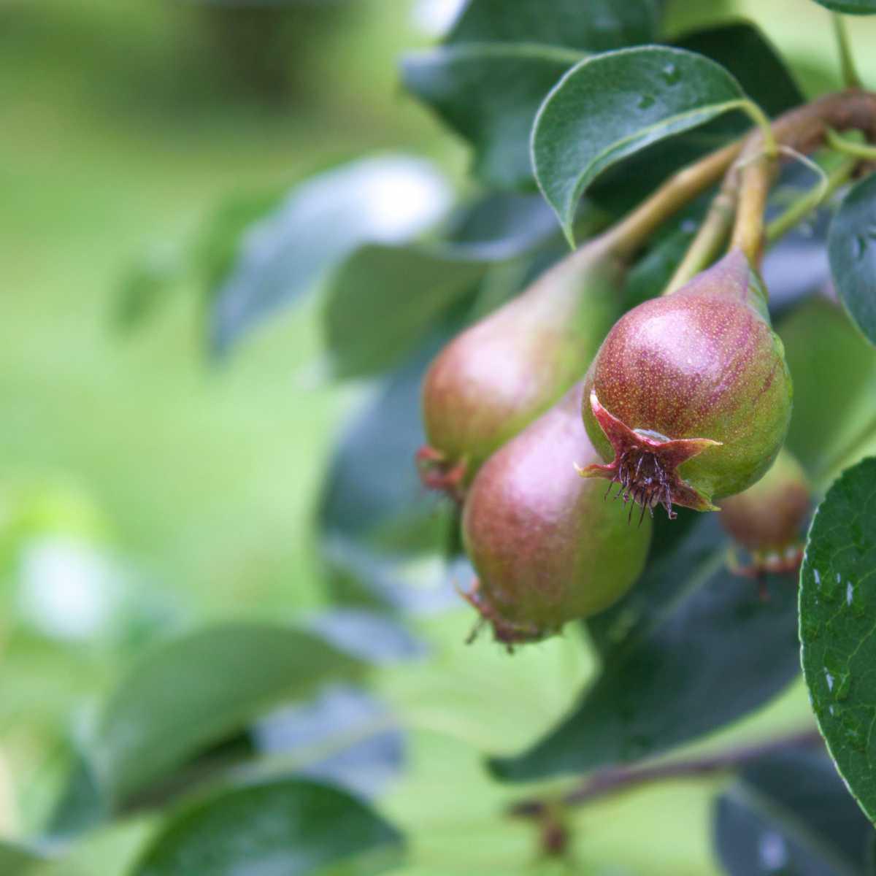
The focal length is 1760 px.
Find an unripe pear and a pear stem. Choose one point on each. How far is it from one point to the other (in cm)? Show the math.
Unripe pear: at (547, 531), depth ≈ 23.9 cm
Pear stem: at (669, 201), depth ≈ 25.8 cm
Gap in the image plane ≈ 5.1 cm
Depth gap = 25.8 - 23.9 = 1.9 cm
Total distance = √(gap in the image plane² + depth gap²) = √(5.1² + 1.9²) = 5.4 cm
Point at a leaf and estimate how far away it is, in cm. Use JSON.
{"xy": [671, 662], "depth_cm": 30.5}
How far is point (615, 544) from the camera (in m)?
0.24
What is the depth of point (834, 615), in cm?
23.1
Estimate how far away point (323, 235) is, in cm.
42.6
